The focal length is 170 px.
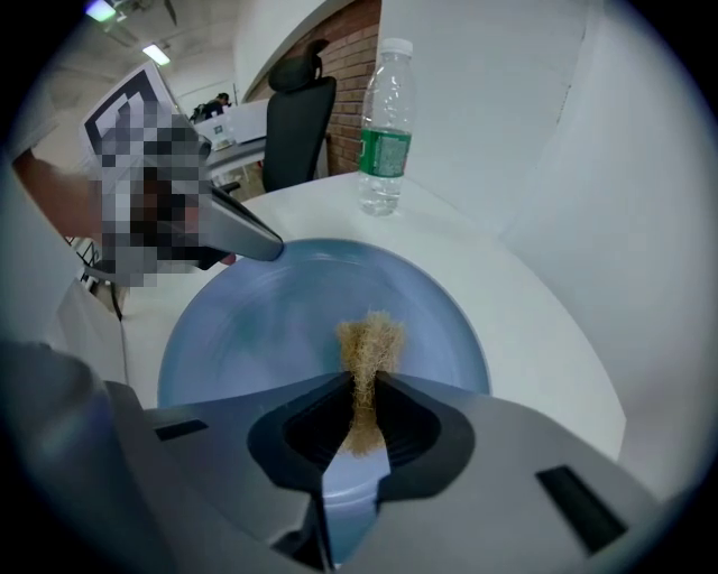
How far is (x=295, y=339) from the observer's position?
0.456 feet

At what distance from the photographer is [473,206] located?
0.257m

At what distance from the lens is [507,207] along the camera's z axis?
0.207m

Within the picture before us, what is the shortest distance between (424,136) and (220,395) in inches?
19.37

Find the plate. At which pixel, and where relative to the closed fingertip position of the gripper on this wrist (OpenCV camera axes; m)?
[269,325], offset (-0.078, -0.020, 0.035)

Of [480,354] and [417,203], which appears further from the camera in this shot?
[417,203]

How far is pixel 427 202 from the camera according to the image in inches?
11.40

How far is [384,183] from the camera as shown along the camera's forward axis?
20.1 centimetres

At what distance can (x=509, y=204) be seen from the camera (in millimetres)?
201

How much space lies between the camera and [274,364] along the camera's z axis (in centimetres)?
12.6

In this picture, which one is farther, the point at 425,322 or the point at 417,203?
the point at 417,203

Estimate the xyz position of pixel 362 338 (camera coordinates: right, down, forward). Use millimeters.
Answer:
(0, 33, 111)

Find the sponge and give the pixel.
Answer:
(368, 342)

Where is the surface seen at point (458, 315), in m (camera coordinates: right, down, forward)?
(0.075, 0.021, 0.122)

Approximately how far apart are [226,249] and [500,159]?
36.5 centimetres

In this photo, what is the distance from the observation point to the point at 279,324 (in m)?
0.143

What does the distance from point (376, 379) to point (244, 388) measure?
11.0 centimetres

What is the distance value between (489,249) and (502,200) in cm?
8.8

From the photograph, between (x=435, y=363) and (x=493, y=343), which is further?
(x=493, y=343)
